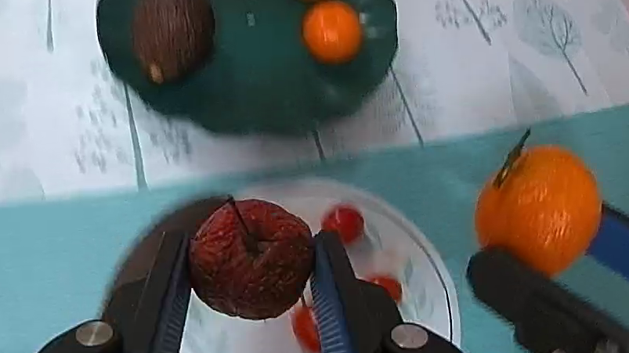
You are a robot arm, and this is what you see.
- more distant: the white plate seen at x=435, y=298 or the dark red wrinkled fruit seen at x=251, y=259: the white plate
